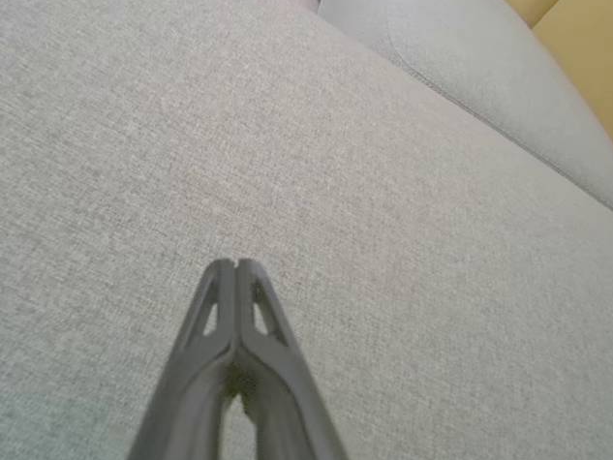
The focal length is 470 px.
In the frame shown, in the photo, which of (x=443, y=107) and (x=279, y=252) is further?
(x=443, y=107)

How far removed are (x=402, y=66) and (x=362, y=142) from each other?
1.356ft

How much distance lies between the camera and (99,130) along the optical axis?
0.593 feet

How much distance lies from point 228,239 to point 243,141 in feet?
0.197

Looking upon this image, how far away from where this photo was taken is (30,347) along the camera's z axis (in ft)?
0.419

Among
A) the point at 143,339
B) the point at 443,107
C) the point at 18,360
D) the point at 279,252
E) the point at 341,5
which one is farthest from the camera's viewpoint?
the point at 341,5

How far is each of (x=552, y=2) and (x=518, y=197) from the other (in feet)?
5.133

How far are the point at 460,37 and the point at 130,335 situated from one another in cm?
75.2

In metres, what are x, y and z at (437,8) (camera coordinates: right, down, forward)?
(0.216, -0.371, 0.830)

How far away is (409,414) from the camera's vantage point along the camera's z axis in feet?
0.620

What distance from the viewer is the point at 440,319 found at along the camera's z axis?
0.747 feet

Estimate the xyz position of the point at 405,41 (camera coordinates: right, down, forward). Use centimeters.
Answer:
(13.3, -25.9, 67.6)

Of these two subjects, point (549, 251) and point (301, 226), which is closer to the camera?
point (301, 226)

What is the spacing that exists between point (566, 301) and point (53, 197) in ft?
0.940

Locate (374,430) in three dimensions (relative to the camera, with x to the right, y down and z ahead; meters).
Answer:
(0.025, 0.074, 0.177)

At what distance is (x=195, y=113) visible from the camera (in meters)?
0.217

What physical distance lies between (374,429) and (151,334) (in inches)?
3.51

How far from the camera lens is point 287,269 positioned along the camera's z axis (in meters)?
0.194

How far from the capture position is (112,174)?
17.3cm

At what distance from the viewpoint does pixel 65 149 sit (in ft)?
0.548

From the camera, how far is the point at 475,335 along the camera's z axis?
0.236 m

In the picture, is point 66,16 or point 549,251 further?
point 549,251

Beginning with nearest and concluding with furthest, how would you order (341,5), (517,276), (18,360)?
(18,360)
(517,276)
(341,5)
